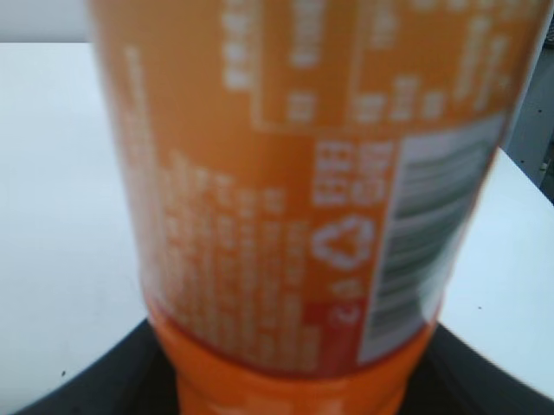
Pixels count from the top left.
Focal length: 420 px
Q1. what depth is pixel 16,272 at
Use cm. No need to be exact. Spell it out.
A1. Twenty-four centimetres.

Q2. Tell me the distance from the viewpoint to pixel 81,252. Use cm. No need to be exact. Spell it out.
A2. Twenty-five centimetres.

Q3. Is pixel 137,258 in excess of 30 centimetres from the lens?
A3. Nope.

